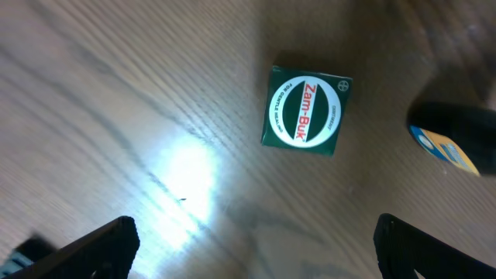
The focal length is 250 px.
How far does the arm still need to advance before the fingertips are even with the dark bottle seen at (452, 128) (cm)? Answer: Roughly 8.7 centimetres.
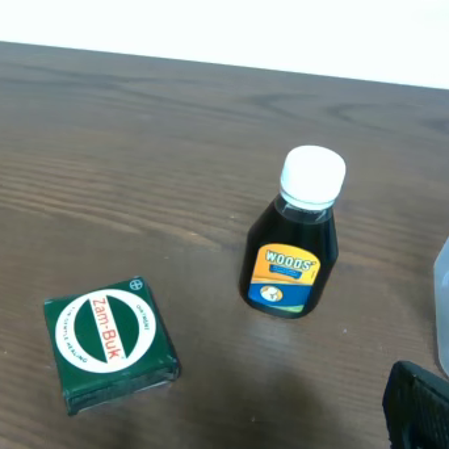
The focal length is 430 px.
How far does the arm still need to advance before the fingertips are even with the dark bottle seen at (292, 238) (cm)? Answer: Roughly 14.1 centimetres.
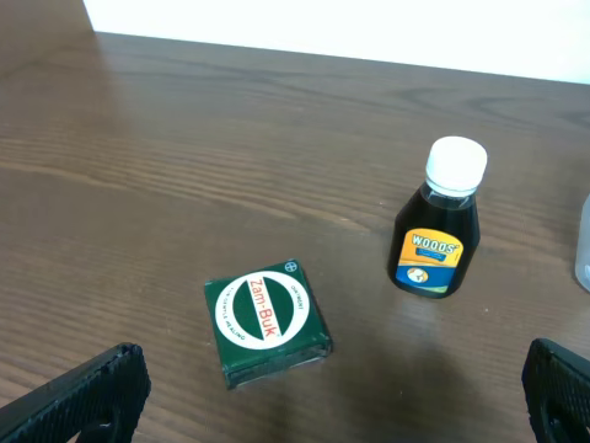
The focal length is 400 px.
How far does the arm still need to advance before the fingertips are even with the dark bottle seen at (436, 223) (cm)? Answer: Roughly 14.1 centimetres.
